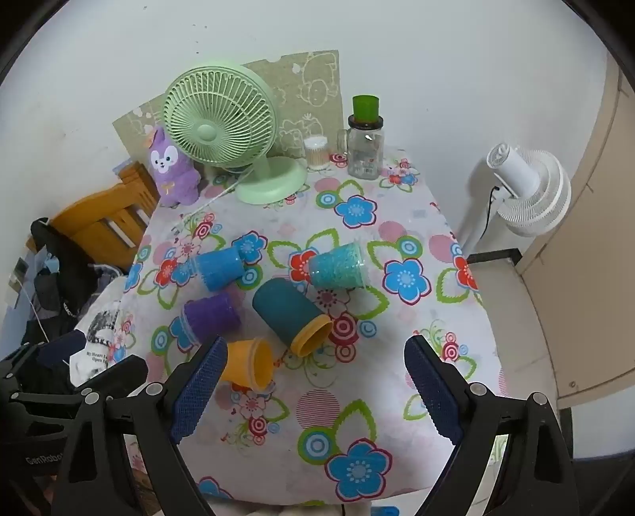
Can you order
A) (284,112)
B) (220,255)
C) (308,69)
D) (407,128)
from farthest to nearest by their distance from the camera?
(407,128)
(284,112)
(308,69)
(220,255)

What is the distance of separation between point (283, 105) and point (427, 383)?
1.959 ft

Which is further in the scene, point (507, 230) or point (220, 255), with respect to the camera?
point (507, 230)

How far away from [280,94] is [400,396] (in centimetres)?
62.7

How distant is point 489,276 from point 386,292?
113.1 centimetres

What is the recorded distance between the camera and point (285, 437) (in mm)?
256

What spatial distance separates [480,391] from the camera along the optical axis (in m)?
0.06

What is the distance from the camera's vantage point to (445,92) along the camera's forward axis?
462 mm

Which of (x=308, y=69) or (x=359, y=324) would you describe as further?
(x=308, y=69)

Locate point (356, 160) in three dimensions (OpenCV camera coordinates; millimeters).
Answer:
(83, -208, 488)

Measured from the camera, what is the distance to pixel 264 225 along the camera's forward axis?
1.568 ft

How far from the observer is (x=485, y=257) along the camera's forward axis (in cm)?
113.1

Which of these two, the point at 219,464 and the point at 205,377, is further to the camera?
the point at 219,464

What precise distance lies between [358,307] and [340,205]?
22.3 centimetres

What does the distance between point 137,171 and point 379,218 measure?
0.64m

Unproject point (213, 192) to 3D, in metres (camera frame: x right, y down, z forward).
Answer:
(-0.266, -0.172, 0.576)

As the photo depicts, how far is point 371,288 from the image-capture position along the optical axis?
1.218ft

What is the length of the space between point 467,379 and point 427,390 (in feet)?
0.91

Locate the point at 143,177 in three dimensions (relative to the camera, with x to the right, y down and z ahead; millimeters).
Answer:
(-492, -237, 539)

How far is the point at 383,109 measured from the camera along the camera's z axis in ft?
1.69

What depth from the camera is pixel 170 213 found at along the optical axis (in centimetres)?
55.7

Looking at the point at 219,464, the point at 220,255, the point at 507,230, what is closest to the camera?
the point at 219,464

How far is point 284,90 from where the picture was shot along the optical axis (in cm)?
46.4
